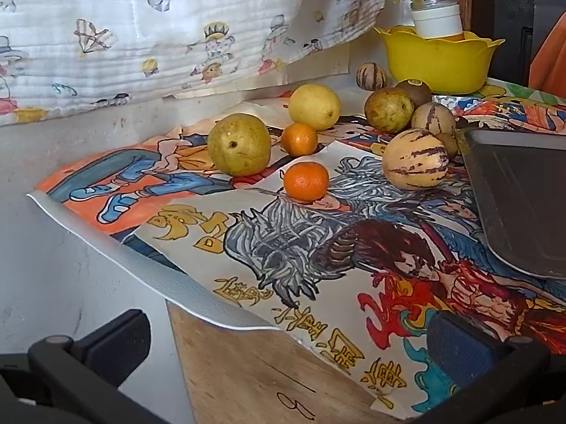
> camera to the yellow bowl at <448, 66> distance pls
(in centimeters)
61.2 cm.
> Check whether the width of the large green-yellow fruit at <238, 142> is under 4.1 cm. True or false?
False.
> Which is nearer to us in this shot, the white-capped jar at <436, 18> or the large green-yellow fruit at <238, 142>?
The large green-yellow fruit.
